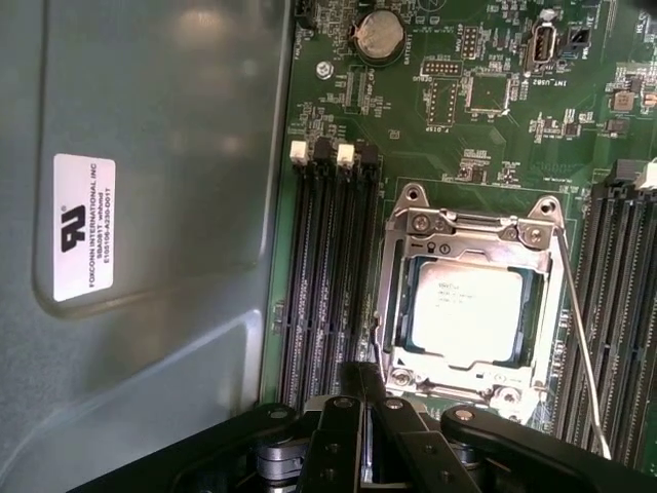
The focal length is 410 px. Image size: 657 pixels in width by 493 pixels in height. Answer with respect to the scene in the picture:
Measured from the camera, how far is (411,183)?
0.591 ft

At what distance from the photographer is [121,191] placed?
9.7 centimetres

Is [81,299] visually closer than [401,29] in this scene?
Yes

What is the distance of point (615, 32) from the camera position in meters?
0.16

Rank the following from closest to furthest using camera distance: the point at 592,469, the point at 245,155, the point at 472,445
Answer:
the point at 592,469
the point at 472,445
the point at 245,155

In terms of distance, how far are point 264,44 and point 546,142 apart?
124mm

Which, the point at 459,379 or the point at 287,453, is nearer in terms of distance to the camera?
the point at 287,453

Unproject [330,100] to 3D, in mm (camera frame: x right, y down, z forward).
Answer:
(0, -70, 186)

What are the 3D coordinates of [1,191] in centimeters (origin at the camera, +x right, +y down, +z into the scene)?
(-5.6, -1.0, 6.9)

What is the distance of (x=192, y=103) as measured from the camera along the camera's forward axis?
0.12m

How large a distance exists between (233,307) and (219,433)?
0.07 metres

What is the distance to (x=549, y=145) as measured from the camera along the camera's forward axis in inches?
6.60

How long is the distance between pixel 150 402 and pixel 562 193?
0.568ft

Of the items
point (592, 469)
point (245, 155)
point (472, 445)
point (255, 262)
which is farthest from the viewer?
point (255, 262)

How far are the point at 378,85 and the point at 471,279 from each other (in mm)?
95

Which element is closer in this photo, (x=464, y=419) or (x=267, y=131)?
(x=464, y=419)

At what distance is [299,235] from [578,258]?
4.76 inches

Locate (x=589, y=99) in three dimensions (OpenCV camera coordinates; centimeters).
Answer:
(10.6, -6.2, 16.3)

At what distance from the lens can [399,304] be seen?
18.2 cm

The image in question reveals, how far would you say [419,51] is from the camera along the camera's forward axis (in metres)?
0.18

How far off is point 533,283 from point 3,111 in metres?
0.18

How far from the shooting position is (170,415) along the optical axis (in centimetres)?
13.7

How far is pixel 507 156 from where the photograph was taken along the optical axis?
0.17m
